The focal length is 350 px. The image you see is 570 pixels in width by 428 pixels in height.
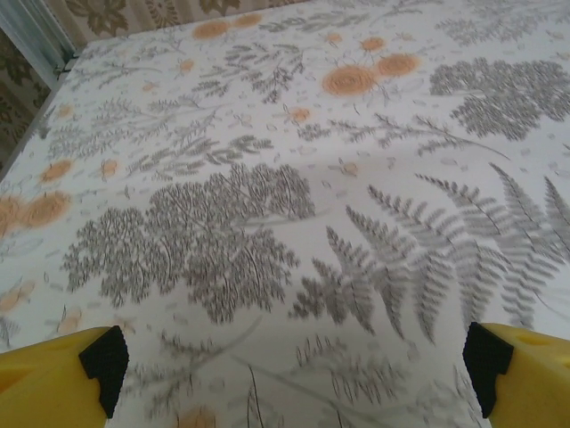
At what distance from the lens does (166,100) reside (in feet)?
0.976

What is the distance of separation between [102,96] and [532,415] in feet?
1.198

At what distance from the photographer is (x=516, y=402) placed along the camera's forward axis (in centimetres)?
7.4

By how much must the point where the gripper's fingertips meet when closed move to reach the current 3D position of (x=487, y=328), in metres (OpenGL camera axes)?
(0.047, 0.006, 0.009)

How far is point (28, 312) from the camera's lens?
193 mm

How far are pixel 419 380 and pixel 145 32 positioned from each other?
42.4 centimetres

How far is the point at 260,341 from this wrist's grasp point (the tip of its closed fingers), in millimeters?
75

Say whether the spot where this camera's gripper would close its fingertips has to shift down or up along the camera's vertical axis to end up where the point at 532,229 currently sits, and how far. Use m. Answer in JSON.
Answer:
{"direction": "up", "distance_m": 0.027}

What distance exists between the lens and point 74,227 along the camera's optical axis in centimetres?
22.6

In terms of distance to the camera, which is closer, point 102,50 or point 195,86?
point 195,86

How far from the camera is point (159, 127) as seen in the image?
27.6 cm

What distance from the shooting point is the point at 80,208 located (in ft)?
0.774

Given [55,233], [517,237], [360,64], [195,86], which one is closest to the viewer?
[517,237]

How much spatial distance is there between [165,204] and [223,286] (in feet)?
0.249

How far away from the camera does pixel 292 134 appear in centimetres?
24.6

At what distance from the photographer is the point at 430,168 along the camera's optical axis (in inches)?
8.16

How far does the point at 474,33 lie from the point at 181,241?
0.284 m

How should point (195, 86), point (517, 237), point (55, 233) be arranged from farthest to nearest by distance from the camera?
1. point (195, 86)
2. point (55, 233)
3. point (517, 237)

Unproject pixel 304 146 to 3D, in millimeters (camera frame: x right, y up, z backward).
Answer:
(11, 46, -236)

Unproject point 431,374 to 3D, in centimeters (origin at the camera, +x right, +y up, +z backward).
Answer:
(6.0, -6.7, -14.3)

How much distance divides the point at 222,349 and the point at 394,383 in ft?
0.257

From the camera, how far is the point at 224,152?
24.6 centimetres

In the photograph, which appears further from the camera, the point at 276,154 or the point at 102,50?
the point at 102,50

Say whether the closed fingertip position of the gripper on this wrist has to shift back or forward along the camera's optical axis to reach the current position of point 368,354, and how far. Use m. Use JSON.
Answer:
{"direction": "forward", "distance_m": 0.058}

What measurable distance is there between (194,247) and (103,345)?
0.117 meters

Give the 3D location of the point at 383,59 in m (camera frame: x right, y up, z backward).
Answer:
(0.078, 0.127, -0.282)

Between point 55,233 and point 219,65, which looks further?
point 219,65
